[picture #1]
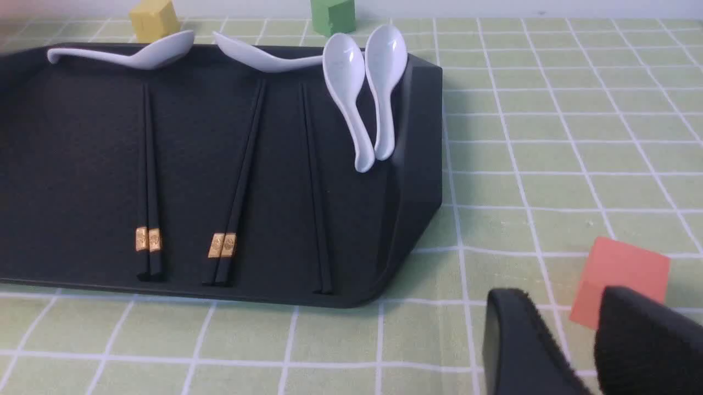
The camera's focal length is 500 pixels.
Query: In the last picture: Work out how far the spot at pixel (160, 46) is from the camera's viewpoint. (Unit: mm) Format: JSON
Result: {"result_mm": 469}
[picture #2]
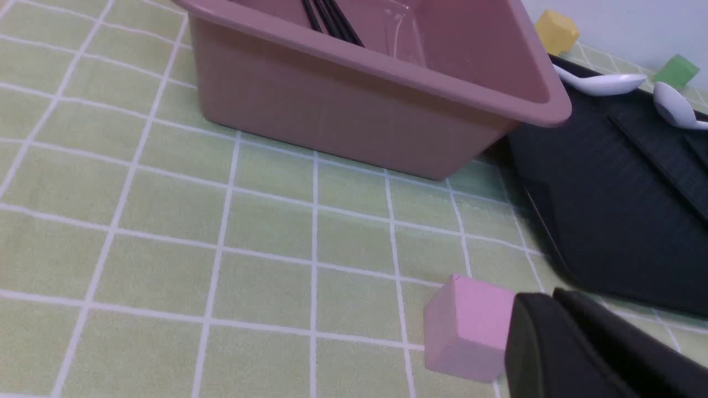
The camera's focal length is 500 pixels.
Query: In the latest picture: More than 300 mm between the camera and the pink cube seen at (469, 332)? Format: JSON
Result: {"result": false}
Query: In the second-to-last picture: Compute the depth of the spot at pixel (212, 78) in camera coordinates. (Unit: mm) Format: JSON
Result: {"result_mm": 492}
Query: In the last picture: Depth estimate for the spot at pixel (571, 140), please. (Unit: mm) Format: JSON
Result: {"result_mm": 444}
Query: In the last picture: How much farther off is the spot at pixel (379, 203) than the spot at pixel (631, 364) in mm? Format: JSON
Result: {"result_mm": 221}
